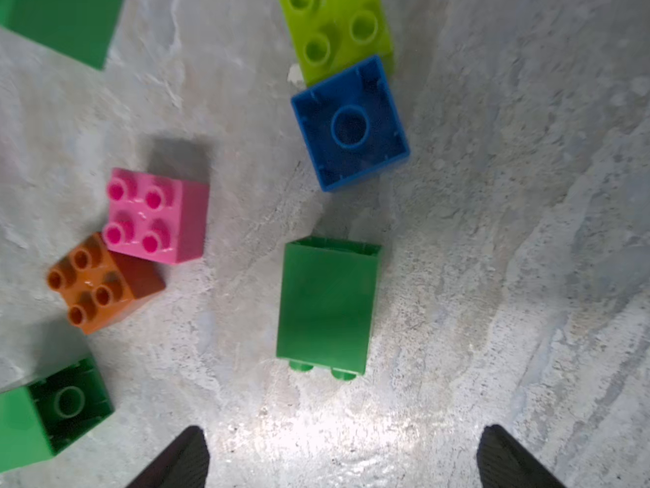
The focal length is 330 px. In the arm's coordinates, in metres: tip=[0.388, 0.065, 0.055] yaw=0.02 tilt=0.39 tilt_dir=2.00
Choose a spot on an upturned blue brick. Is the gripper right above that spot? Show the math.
Upturned blue brick: at (348, 124)
Going straight down, the gripper lands at: (357, 362)
Error right in the picture ≈ -0.002 m
Error up in the picture ≈ 0.091 m
Picture right, in the arm's axes = (cos(yaw), sin(yaw)) = (cos(0.02), sin(0.02)) = (1.000, 0.020)
Picture up, in the arm's axes = (-sin(yaw), cos(yaw)) = (-0.020, 1.000)
Move = error right * picture right + error up * picture up = -0.002 * (1.000, 0.020) + 0.091 * (-0.020, 1.000) = (-0.004, 0.091) m
New position = tip + move = (0.388, 0.065) + (-0.004, 0.091) = (0.384, 0.156) m
Distance to move = sqrt((-0.004)^2 + 0.091^2) = 0.091 m
Lined up (within 0.02 m)? 0.091 >= 0.02, so no
